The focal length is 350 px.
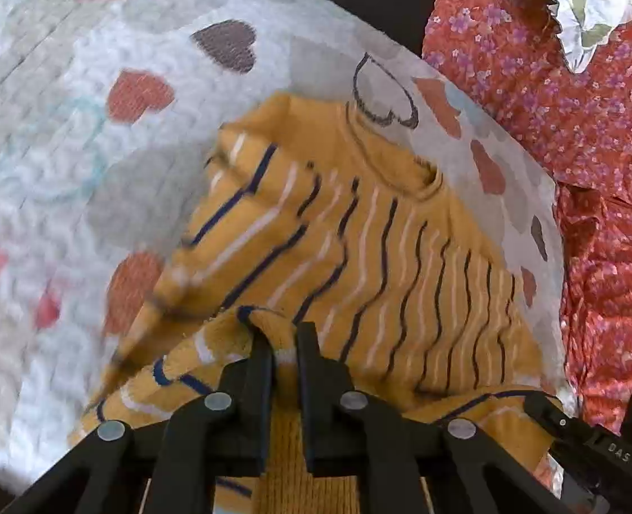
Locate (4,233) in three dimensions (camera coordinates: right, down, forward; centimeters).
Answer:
(-20.2, -1.3, 15.8)

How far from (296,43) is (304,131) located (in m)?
0.151

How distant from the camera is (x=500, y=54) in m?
0.432

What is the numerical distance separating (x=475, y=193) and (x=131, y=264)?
1.386ft

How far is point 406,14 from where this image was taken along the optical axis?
1.386 feet

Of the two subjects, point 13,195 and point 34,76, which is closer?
point 13,195

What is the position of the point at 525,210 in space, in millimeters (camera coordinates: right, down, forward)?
(364, -76, 518)

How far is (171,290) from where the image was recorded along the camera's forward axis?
185 millimetres

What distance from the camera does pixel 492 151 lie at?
1.644 ft

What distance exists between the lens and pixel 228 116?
0.914ft

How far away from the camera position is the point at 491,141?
51.0 cm

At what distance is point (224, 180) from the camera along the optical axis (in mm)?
223

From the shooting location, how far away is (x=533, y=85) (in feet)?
1.495

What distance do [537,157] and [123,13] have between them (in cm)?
73.9

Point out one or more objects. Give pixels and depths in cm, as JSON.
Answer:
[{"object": "heart-patterned quilt", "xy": [7, 156], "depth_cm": 16.9}]

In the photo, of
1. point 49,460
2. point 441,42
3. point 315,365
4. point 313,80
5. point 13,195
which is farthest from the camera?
point 441,42

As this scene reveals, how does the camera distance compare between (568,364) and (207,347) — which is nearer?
(207,347)

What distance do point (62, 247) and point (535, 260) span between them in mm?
620
